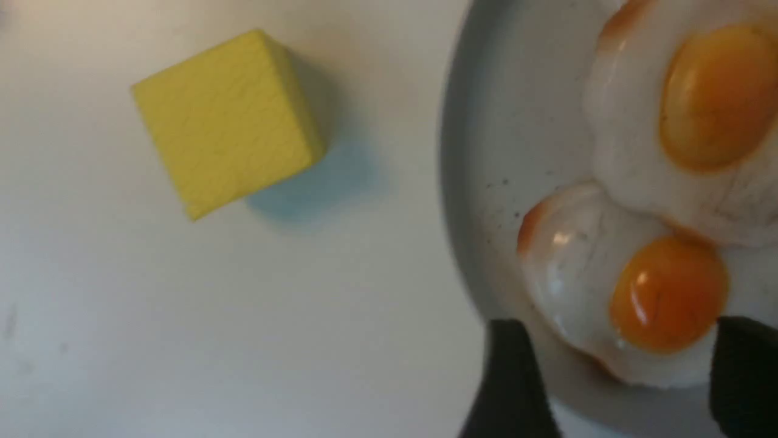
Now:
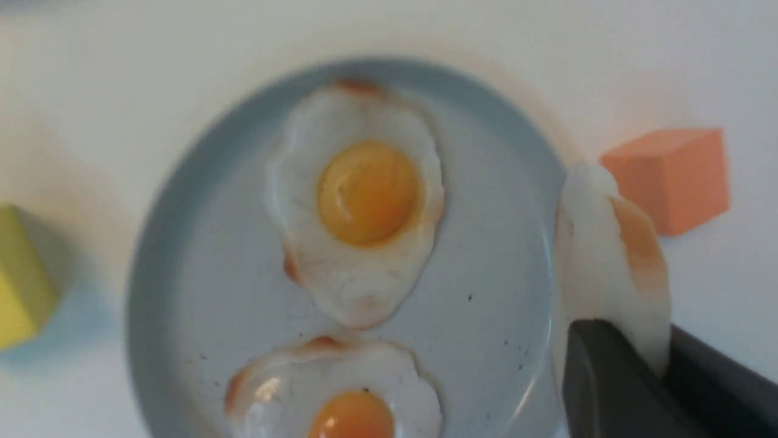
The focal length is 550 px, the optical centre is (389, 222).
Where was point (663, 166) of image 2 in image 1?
out of view
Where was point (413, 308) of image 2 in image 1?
hidden
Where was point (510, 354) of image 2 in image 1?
out of view
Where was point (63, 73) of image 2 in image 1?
out of view
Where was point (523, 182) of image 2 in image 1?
out of view
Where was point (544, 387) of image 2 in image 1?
out of view
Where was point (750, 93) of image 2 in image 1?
out of view
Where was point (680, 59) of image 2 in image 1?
out of view
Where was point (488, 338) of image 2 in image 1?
out of view
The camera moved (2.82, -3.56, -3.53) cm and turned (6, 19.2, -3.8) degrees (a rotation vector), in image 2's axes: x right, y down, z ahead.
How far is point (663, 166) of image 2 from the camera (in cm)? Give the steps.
In image 1: out of view, so can't triangulate
Depth ≈ 25.9 cm
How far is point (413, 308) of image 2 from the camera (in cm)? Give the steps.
In image 1: hidden, so can't triangulate
Depth ≈ 26.6 cm
